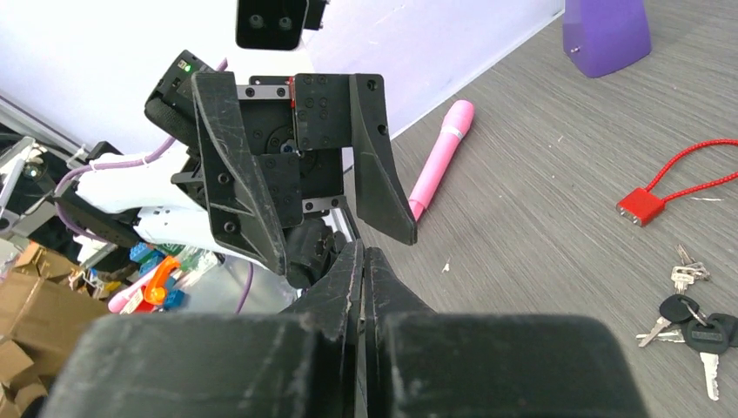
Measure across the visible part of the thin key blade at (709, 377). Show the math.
True size ≈ 3.4 cm
Edges: (709, 353), (709, 396)
Apparent size = 396 − 353 = 43 px
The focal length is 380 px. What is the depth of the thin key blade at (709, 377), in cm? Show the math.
Distance = focal length × true size / apparent size = 380 × 3.4 / 43 = 30.0 cm
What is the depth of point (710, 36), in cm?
49.9
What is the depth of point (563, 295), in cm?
41.6
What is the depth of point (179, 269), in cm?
88.5
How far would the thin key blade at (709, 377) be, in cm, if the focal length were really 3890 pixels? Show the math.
Distance = focal length × true size / apparent size = 3890 × 3.4 / 43 = 307.6 cm
